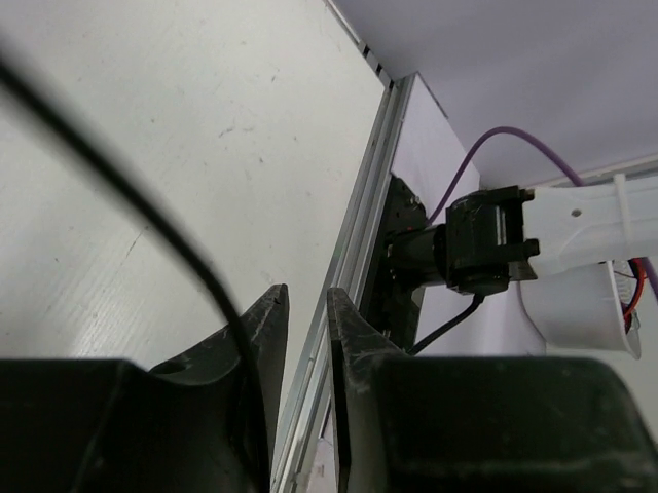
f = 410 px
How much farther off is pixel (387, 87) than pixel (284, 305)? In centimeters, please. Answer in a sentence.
The gap is 41.5 cm.
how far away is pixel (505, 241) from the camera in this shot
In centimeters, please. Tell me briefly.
Estimated at 33.3 cm.
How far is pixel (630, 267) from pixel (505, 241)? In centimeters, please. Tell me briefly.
Roughly 52.9 cm in a straight line.
